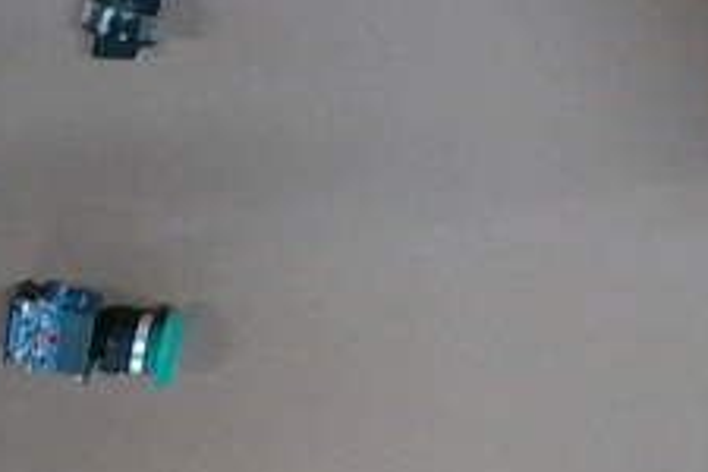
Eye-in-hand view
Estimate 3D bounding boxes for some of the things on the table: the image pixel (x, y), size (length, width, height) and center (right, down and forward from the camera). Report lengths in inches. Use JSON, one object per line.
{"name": "small electronic motor", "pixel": [51, 328], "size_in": [3.2, 1.6, 1.2], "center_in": [-4.9, 1.7, 22.8]}

